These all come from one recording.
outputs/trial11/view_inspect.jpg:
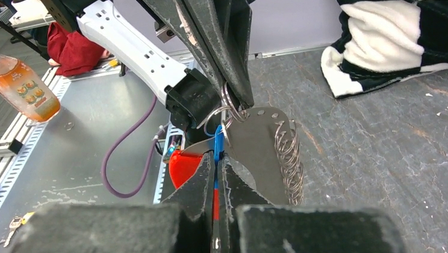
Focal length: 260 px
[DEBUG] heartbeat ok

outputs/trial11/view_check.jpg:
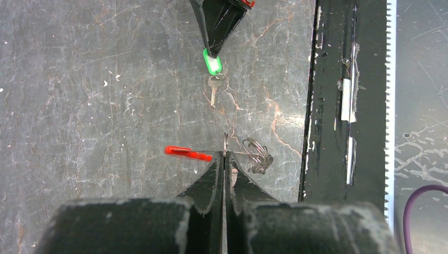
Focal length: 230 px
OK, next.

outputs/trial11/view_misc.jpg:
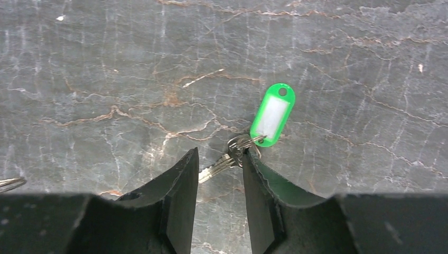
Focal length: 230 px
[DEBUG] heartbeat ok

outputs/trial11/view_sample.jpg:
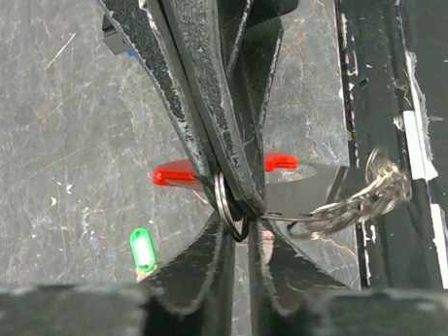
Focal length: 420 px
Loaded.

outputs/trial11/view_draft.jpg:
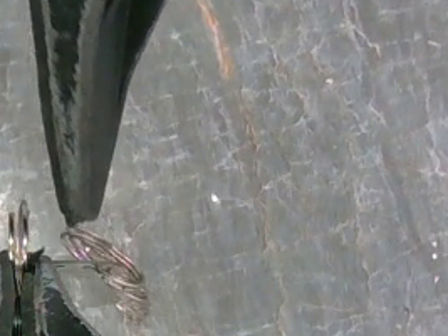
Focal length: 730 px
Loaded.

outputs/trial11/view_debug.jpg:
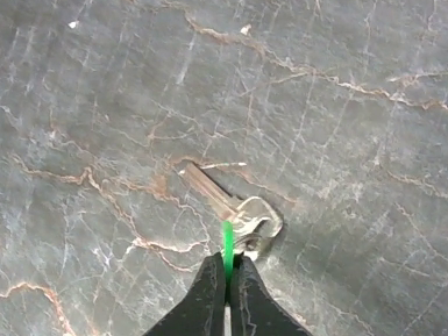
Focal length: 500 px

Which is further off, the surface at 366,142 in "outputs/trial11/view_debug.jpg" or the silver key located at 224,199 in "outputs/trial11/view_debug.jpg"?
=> silver key located at 224,199 in "outputs/trial11/view_debug.jpg"
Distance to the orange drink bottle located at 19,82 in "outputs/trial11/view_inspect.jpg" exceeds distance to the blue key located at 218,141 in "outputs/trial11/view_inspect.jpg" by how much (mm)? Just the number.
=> 420
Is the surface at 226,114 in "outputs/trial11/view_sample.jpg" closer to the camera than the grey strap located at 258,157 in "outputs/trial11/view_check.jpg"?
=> Yes.
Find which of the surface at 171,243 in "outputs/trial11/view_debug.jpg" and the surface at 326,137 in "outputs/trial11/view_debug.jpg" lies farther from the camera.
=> surface at 171,243 in "outputs/trial11/view_debug.jpg"
